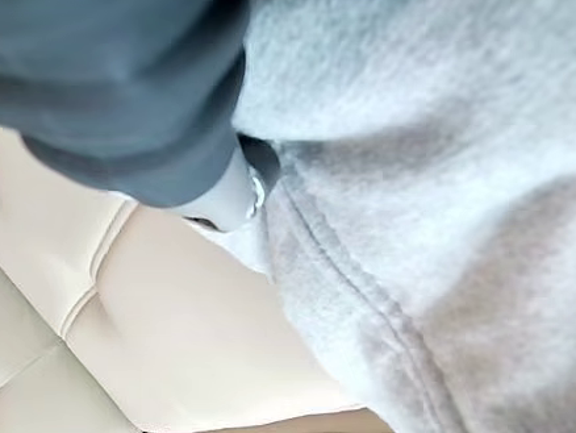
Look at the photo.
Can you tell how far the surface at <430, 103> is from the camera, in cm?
Approx. 9.2 cm
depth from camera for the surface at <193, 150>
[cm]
Approx. 7.4 cm
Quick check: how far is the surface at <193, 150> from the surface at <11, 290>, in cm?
Approx. 78.9 cm
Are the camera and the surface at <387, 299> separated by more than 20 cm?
No
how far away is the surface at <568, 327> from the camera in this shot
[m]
Approx. 0.118 m
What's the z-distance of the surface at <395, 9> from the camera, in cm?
Approx. 8.3 cm
